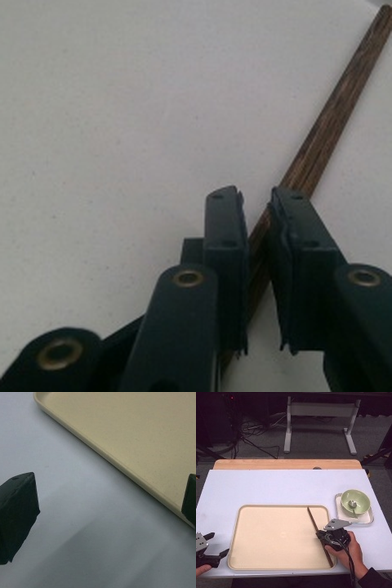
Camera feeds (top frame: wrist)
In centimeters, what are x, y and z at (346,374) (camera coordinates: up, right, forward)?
(-3.1, 2.6, 6.3)

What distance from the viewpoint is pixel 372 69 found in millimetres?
151

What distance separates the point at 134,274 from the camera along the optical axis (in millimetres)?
118

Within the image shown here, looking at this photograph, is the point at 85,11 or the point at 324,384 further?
the point at 85,11

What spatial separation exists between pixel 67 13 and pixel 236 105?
0.301ft

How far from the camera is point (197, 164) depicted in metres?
0.14

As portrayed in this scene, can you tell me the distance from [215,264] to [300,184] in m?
0.07

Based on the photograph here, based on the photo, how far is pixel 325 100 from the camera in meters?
0.15

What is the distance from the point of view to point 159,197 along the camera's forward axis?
0.428 feet

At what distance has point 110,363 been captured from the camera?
6.1 cm

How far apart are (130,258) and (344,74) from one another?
0.367 ft

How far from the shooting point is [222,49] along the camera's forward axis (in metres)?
0.16

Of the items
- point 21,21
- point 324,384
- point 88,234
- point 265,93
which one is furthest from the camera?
point 21,21

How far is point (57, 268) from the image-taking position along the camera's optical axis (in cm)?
12.0

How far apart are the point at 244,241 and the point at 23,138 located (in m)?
0.10

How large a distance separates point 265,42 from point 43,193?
110 millimetres

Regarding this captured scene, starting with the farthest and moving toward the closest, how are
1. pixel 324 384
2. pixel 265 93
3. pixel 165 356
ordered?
1. pixel 265 93
2. pixel 324 384
3. pixel 165 356

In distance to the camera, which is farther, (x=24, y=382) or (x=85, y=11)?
(x=85, y=11)

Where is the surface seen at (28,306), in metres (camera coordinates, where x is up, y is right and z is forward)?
(-0.033, -0.050, 0.115)

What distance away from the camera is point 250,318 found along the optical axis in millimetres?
105

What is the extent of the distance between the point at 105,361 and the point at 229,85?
120mm

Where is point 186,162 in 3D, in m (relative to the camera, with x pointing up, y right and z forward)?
(0.012, -0.003, 0.136)

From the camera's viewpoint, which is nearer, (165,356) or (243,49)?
(165,356)
